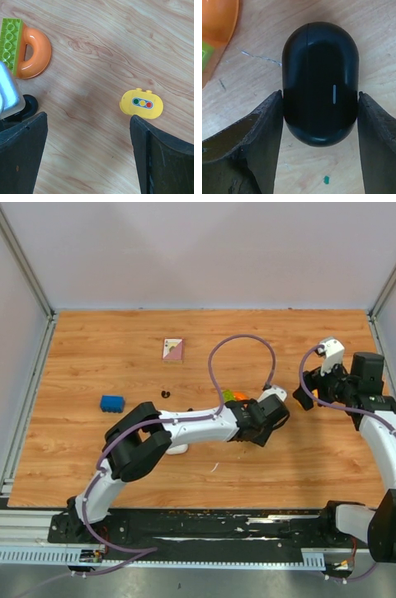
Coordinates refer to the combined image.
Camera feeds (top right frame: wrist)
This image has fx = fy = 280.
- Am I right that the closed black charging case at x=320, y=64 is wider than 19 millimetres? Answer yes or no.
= yes
